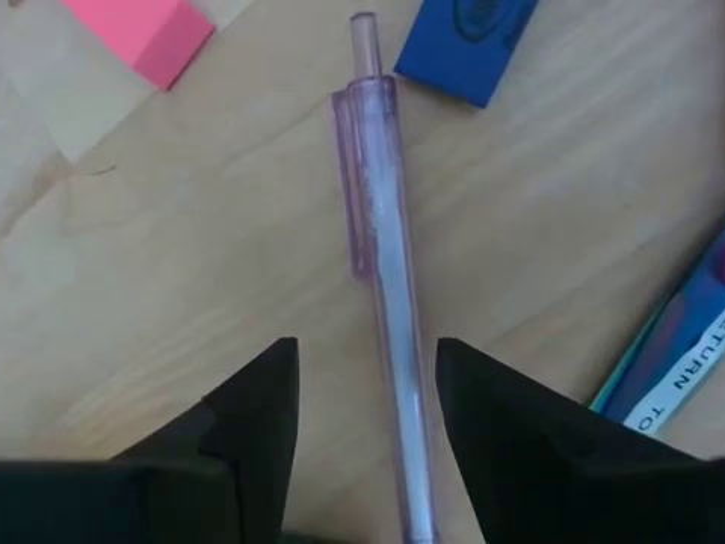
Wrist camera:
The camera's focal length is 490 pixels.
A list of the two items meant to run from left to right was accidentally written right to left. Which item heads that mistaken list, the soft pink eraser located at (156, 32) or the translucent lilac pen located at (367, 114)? the translucent lilac pen
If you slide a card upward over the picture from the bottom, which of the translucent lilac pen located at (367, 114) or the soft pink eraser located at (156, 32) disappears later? the soft pink eraser
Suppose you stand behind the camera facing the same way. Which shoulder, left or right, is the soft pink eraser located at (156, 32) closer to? left
